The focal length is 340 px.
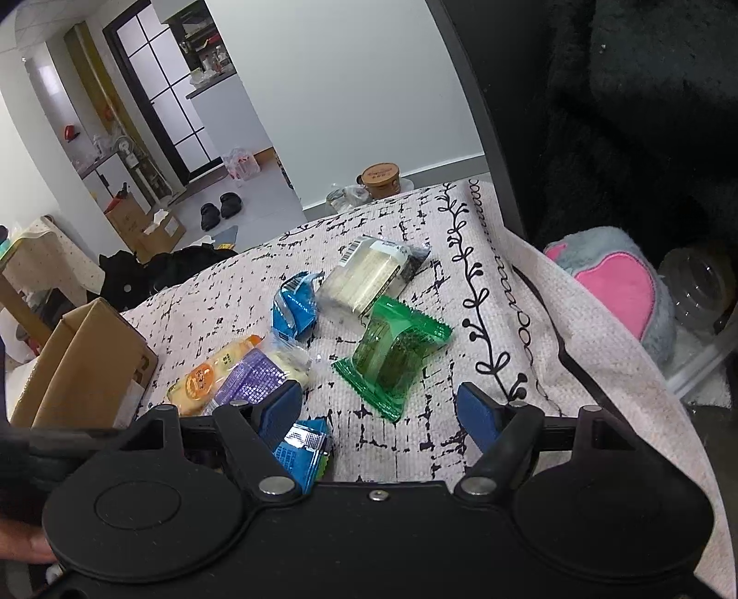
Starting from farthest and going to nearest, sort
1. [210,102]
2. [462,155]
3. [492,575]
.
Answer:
[210,102], [462,155], [492,575]

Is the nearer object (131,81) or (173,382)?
(173,382)

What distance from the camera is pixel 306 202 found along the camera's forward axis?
1400 millimetres

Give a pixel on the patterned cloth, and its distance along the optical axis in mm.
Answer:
(415, 443), 182 mm

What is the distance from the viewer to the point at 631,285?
146mm

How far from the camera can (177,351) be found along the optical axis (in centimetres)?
33.1

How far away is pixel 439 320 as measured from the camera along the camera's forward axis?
22.1 centimetres

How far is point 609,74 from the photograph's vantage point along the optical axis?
96 millimetres

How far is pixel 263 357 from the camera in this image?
0.720 feet

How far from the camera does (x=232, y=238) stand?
5.312 ft

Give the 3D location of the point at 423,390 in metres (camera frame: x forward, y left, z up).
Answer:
(0.203, -0.026, -0.052)

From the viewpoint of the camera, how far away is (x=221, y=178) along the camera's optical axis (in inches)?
100.30

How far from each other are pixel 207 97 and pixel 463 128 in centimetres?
195.5

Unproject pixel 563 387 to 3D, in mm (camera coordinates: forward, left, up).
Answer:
(163, -99, -45)

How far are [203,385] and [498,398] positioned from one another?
0.21 metres

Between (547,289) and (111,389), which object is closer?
(547,289)

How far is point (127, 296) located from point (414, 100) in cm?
151.4

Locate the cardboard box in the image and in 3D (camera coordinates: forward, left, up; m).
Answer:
(88,369), at (0.238, 0.279, -0.062)

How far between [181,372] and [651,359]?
37.6 centimetres
